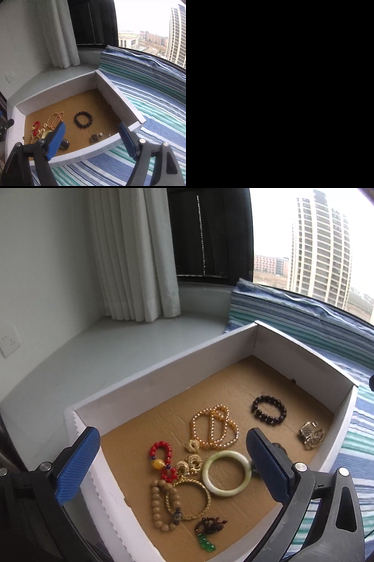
Q1. Depth estimate for the white box at <162, 375>, please. Answer in metres. Number only.
A1. 0.323

Q2. Depth estimate for pixel <165, 371>, please. Answer in metres. Number only.
A2. 0.323

Q3. Depth estimate for the white sill at <104, 349>, please. Answer in metres. Number only.
A3. 0.566

Q4. Depth estimate for pixel <145, 438>, please. Answer in metres. Number only.
A4. 0.306

Q5. Depth estimate for the white curtain at <139, 254>, please. Answer in metres. Number only.
A5. 0.511

Q6. Depth estimate for pixel <222, 383>, please. Answer in metres. Number only.
A6. 0.404

Q7. What distance separates pixel <240, 266> from the camera in metres? Number only.
A7. 0.625

